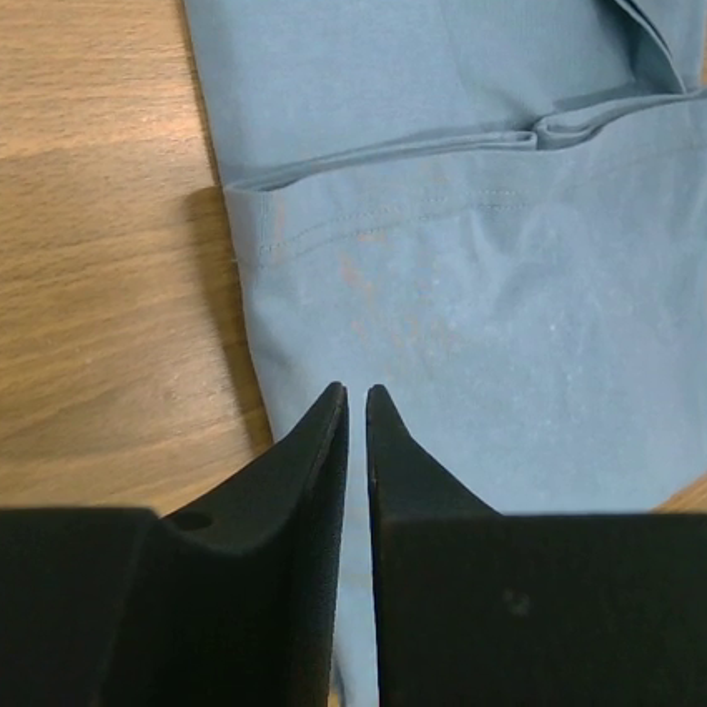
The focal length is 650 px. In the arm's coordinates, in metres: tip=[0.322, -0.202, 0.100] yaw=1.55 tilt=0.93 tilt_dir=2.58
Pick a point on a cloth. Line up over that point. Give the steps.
Cloth: at (468, 132)
Where the gripper would land: (220, 347)
Gap right in the image ≈ 0.099 m
Gap up in the image ≈ 0.078 m
Image right, in the arm's axes = (cos(yaw), sin(yaw)) = (cos(1.55), sin(1.55)) = (0.021, 1.000)
Image up, in the arm's axes = (-sin(yaw), cos(yaw)) = (-1.000, 0.021)
Move = gap right · image right + gap up · image up = 0.099 · (0.021, 1.000) + 0.078 · (-1.000, 0.021) = (-0.076, 0.101) m
Target = tip + move = (0.322, -0.202) + (-0.076, 0.101) = (0.246, -0.101) m
Length of the move = √((-0.076)² + 0.101²) = 0.126 m
Lined up already (within 0.02 m)? 0.126 ≥ 0.02, so no
